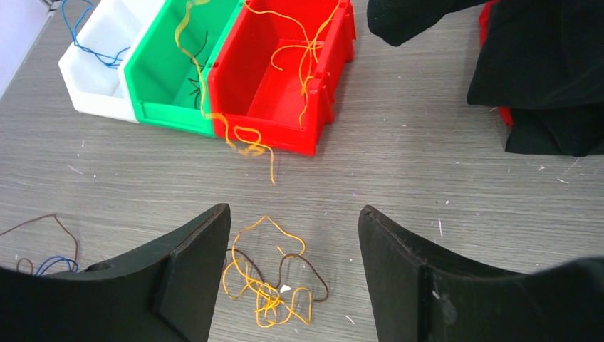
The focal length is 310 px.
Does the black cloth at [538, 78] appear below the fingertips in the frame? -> no
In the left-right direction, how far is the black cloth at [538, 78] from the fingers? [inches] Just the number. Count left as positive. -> -5.6
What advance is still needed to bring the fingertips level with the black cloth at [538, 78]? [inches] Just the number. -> 2.8
